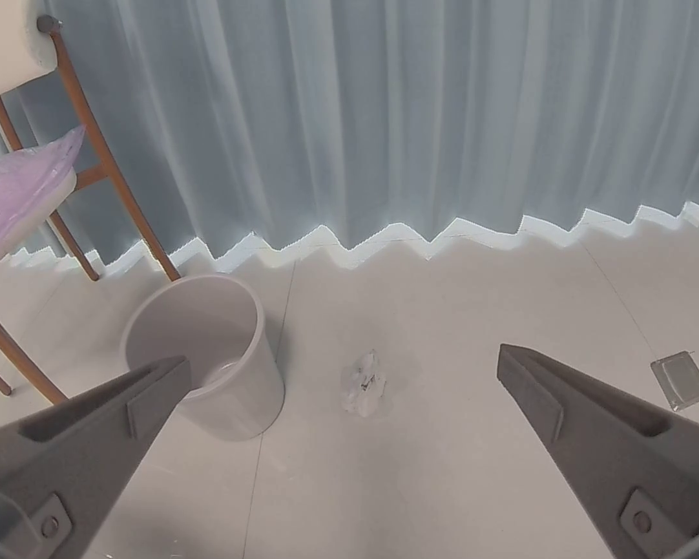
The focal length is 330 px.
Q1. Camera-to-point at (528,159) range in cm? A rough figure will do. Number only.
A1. 74

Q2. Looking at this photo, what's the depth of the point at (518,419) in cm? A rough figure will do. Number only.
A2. 57

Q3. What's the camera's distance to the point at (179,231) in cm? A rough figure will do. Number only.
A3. 84

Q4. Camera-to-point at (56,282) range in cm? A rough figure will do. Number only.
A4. 81

